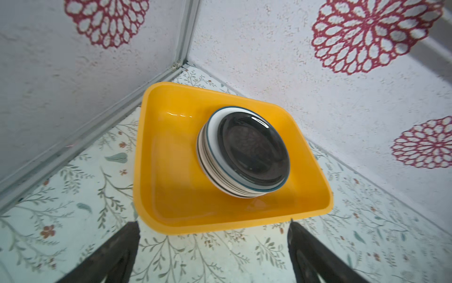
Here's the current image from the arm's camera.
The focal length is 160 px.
Question: What's the left-right separation from the fingertips to the yellow bin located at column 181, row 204 in mm? Tell me briefly.
Answer: About 49 mm left, I think.

Question: How much does the wrist need to advance for the fingertips to be even with the yellow bin in mm? Tell me briefly.
Answer: 127 mm in the pointing direction.

